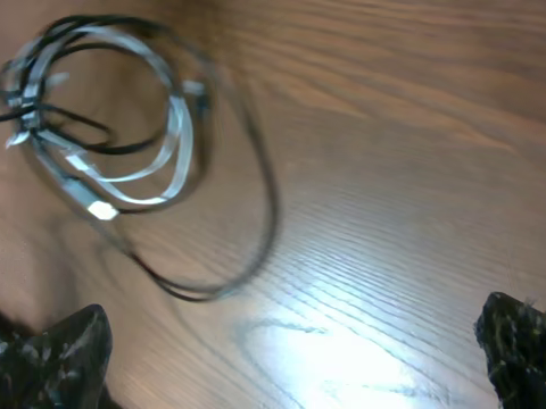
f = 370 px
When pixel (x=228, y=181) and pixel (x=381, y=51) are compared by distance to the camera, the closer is pixel (x=381, y=51).
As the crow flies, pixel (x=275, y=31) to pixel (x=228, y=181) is 14 cm.
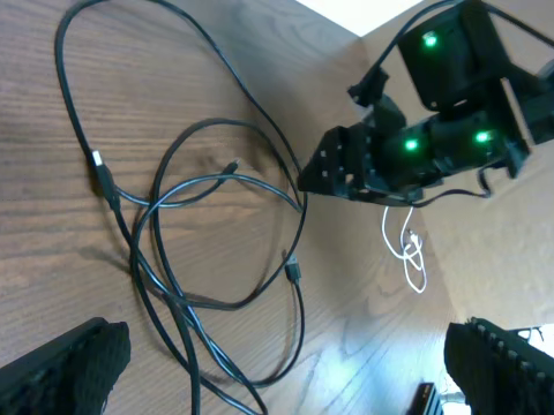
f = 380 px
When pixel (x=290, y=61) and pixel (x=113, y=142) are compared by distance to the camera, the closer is pixel (x=113, y=142).
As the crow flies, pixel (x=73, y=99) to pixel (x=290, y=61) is 39 cm.
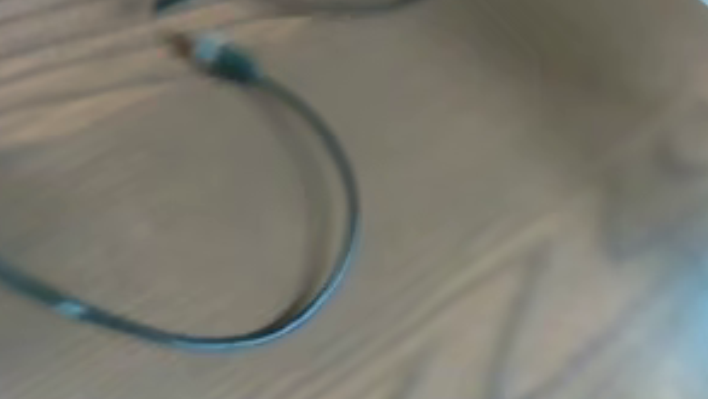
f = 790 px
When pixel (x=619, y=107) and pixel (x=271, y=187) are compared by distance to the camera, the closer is pixel (x=271, y=187).
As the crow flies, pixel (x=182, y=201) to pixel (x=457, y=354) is 16 cm.
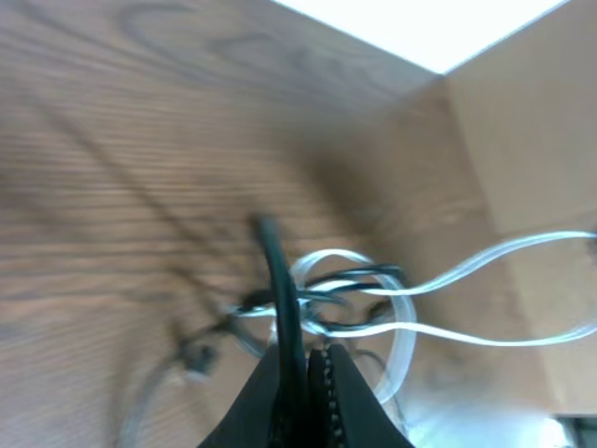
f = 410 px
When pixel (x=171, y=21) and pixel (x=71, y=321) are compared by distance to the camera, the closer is pixel (x=71, y=321).
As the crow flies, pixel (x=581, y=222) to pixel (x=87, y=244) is 89 cm.
